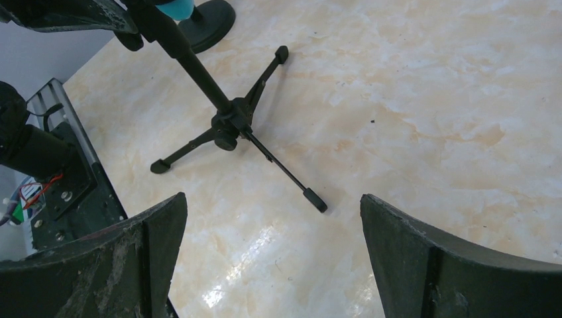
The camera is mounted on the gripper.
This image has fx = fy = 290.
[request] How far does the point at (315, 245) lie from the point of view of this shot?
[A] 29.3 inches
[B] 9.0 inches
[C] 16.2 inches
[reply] [B]
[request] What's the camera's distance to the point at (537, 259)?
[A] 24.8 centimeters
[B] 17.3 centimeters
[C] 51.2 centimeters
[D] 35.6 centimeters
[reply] [B]
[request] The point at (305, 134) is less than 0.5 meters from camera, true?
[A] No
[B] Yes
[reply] [B]
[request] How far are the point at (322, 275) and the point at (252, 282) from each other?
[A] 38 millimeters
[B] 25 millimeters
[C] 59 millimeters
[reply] [C]
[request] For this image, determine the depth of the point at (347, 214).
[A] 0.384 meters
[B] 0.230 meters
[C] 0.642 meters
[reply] [B]
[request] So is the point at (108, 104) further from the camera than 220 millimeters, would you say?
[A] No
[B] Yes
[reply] [B]
